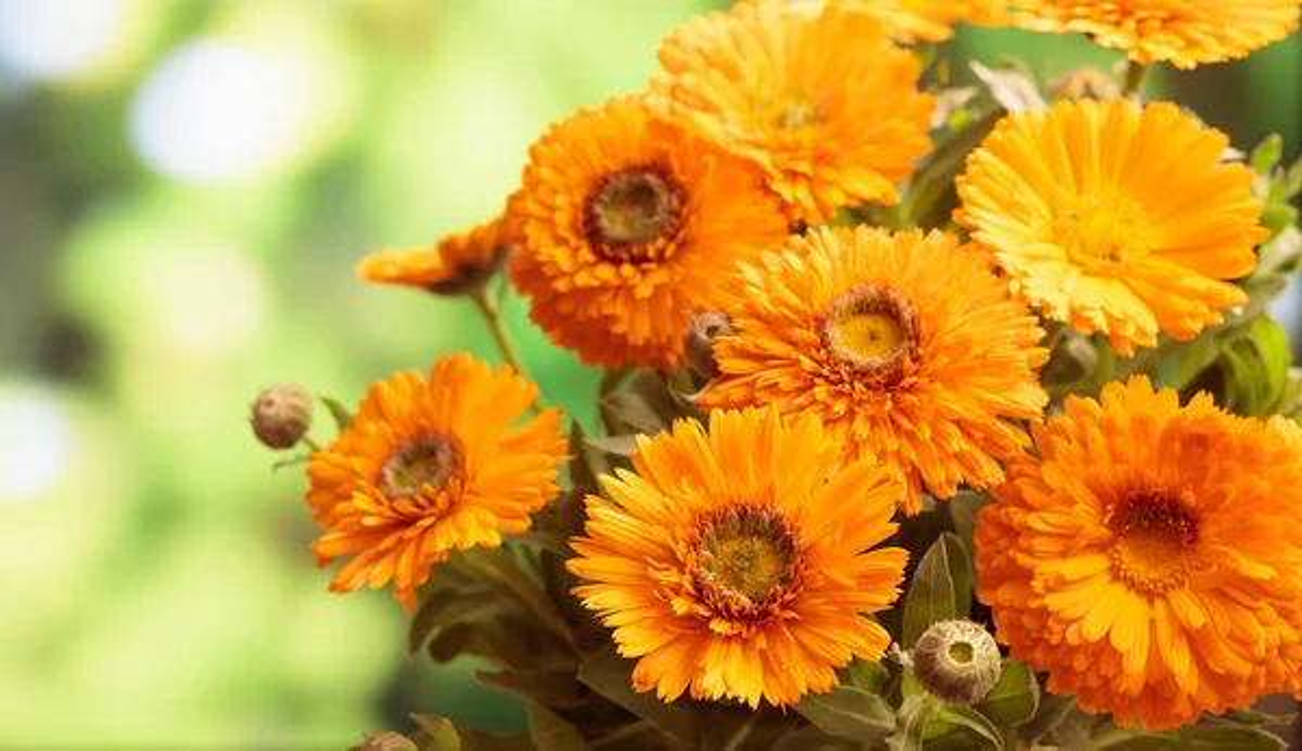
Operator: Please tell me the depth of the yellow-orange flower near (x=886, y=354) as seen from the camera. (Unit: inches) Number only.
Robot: 16.1
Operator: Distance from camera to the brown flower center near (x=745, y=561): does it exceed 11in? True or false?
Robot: True.
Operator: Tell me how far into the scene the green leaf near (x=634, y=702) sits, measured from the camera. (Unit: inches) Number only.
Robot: 17.4
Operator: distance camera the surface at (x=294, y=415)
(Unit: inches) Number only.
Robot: 19.1
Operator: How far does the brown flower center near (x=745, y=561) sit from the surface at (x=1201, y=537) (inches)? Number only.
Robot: 3.2
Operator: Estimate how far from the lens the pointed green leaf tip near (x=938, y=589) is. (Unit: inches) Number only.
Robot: 16.5
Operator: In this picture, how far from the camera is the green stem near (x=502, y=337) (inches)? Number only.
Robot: 20.4
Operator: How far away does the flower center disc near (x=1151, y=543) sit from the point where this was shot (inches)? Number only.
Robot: 16.0
